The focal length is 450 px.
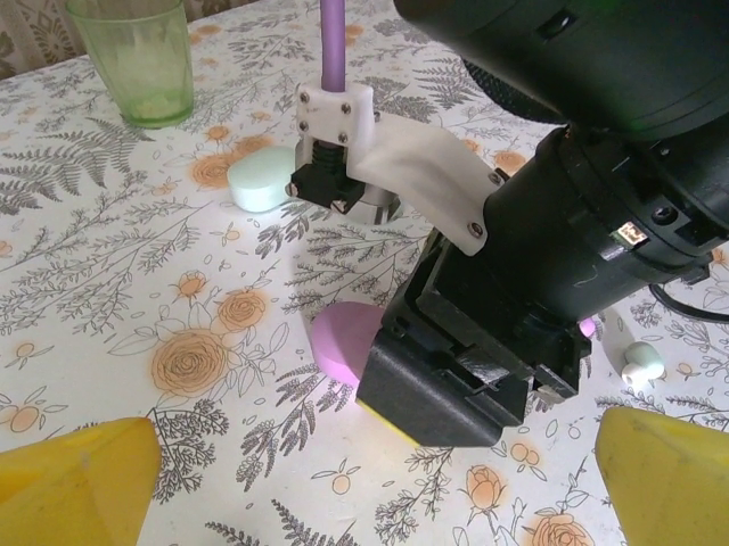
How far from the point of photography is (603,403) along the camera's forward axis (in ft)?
0.772

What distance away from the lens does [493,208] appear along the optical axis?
15.4 centimetres

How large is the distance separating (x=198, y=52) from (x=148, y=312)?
0.364m

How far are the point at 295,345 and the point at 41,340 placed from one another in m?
0.140

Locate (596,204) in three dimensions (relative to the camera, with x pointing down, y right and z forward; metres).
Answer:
(-0.020, 0.064, 0.124)

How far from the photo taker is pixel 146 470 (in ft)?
0.298

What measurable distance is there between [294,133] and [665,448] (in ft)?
1.227

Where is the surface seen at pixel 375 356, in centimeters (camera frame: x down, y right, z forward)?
(3.0, 0.2, 15.8)

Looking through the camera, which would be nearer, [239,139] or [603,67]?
[603,67]

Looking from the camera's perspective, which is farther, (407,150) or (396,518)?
(396,518)

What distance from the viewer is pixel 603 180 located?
0.121 metres

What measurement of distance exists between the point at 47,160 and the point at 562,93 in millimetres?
397

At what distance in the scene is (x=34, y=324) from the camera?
0.816 ft

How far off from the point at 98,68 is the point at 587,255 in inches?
15.22

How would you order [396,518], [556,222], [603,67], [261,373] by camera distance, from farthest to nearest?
[261,373], [396,518], [556,222], [603,67]

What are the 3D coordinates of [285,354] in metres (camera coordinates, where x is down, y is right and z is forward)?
(0.045, -0.046, 0.245)

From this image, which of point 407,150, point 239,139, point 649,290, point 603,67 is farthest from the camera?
point 239,139

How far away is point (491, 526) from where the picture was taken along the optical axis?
0.634 feet

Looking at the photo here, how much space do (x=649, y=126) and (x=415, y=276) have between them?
83 millimetres

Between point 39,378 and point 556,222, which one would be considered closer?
point 556,222

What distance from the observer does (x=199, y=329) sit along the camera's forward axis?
0.830 ft

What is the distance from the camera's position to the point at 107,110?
0.402 m

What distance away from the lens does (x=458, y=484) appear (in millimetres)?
204
